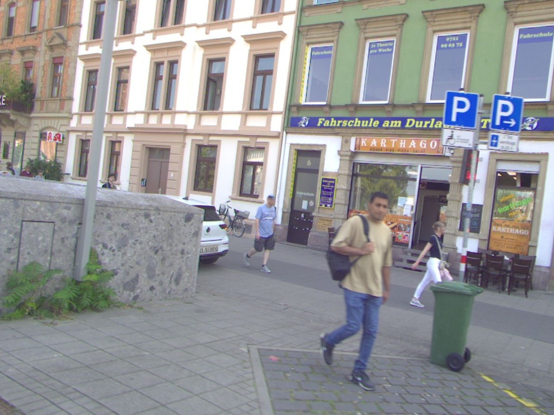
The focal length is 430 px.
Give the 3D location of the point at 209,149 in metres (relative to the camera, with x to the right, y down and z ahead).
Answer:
(-3.10, -2.61, 21.12)

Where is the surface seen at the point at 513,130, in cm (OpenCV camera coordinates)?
(295, -93, 512)

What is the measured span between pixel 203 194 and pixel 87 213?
13438mm

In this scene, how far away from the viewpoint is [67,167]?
24711 mm

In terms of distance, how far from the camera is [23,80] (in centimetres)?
2832

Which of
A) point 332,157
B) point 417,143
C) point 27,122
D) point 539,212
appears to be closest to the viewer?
point 539,212

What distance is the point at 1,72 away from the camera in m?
26.1

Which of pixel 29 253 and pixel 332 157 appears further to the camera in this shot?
pixel 332 157

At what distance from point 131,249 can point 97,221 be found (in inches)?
23.4

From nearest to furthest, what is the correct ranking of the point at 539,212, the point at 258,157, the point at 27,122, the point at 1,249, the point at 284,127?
the point at 1,249
the point at 539,212
the point at 284,127
the point at 258,157
the point at 27,122

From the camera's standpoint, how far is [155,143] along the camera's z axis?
20.3 metres

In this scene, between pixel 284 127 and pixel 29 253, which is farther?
pixel 284 127

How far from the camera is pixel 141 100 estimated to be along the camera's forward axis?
69.0ft

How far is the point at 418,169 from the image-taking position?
16068 millimetres

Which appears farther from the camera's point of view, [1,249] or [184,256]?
[184,256]

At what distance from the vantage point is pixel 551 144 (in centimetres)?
1079

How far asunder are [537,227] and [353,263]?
944 centimetres

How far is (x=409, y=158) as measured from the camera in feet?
44.1

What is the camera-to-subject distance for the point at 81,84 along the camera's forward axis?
2433 cm

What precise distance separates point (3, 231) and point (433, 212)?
18017 mm

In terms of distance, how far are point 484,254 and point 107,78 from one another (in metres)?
10.2

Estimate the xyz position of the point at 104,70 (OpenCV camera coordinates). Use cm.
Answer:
(-188, -145, 516)

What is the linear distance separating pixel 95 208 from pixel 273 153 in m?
11.4
